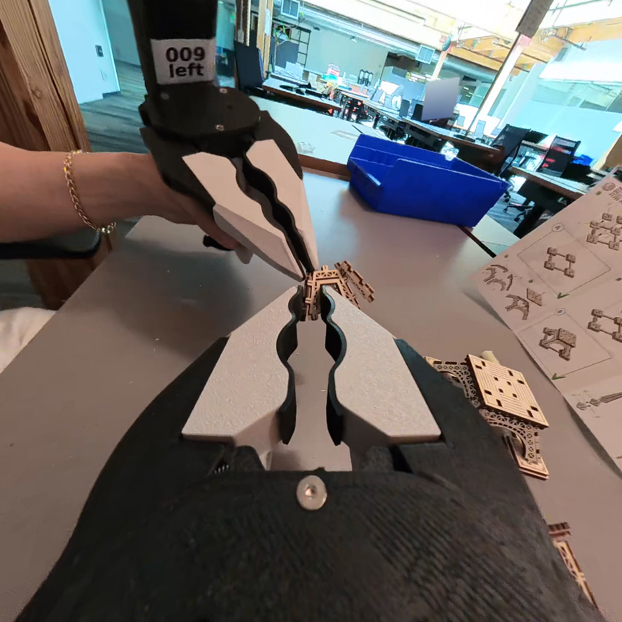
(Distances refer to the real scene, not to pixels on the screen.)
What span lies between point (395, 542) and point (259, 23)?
22.775ft

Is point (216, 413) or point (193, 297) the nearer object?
point (216, 413)

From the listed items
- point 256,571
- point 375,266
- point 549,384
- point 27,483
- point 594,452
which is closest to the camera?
point 256,571

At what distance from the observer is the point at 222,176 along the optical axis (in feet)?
0.512

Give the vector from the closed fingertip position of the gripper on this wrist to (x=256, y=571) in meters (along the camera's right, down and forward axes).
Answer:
(-0.008, 0.055, -0.112)

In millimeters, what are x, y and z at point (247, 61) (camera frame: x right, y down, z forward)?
(-639, -2495, 2605)

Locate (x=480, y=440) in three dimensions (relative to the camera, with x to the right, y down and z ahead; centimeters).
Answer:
(4.1, 3.1, 6.2)

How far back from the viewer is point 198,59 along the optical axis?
16.7cm

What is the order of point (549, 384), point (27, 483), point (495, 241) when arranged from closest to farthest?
point (27, 483)
point (549, 384)
point (495, 241)

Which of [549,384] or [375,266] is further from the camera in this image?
[375,266]

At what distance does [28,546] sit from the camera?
0.112 metres

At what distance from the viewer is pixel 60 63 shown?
57.5 cm

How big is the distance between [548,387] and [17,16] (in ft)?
3.297

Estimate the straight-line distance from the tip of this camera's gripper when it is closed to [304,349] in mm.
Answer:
90

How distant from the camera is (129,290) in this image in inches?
9.11

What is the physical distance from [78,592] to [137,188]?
251mm

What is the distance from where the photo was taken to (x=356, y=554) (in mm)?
42

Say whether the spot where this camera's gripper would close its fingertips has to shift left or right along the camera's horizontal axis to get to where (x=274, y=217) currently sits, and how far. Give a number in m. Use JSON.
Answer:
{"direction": "left", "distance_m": 0.024}

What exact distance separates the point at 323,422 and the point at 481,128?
647.4cm

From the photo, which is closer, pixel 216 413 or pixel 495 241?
pixel 216 413

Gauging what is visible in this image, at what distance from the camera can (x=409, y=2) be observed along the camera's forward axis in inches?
184.47

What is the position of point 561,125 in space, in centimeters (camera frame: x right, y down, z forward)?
(438.0, -324.1, 456.8)

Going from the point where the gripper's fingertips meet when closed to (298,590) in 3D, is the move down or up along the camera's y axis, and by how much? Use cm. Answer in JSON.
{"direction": "down", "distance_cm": 5.6}

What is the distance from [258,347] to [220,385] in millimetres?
18

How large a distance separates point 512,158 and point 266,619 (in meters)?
5.249

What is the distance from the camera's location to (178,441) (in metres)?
0.062

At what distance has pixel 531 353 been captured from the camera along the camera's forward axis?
29.0 cm
